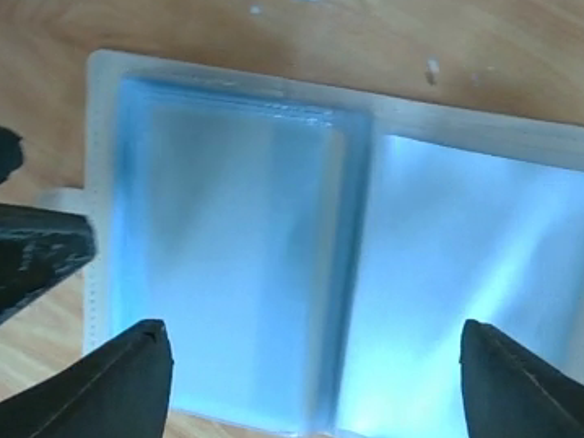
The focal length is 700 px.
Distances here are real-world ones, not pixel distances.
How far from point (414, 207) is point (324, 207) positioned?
24 millimetres

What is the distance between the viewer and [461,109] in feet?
0.580

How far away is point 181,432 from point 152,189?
0.085 meters

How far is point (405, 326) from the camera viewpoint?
190mm

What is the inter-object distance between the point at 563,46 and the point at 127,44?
0.378ft

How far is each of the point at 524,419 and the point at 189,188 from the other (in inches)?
4.72

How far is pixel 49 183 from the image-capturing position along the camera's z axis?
0.217 m

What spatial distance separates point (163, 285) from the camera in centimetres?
20.7

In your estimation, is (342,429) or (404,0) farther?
(342,429)

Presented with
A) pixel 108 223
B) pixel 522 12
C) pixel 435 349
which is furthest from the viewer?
pixel 108 223

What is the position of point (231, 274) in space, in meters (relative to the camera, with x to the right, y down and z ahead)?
(-0.017, 0.016, 0.200)

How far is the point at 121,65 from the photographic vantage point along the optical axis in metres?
0.200

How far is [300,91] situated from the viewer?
0.615 feet

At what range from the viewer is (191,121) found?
0.623 feet

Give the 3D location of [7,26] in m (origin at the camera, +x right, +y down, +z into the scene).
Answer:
(-0.082, -0.055, 0.207)

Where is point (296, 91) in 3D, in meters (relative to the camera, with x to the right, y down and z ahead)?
(0.001, -0.033, 0.188)

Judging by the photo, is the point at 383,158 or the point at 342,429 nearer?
the point at 383,158

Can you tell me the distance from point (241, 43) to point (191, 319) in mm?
81

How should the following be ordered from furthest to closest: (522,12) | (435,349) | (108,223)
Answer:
(108,223) → (435,349) → (522,12)

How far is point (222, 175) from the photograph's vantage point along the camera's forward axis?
0.191 metres

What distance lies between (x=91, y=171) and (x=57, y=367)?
0.235 ft

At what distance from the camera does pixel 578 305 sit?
0.177 meters

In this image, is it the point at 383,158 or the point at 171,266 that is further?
the point at 171,266
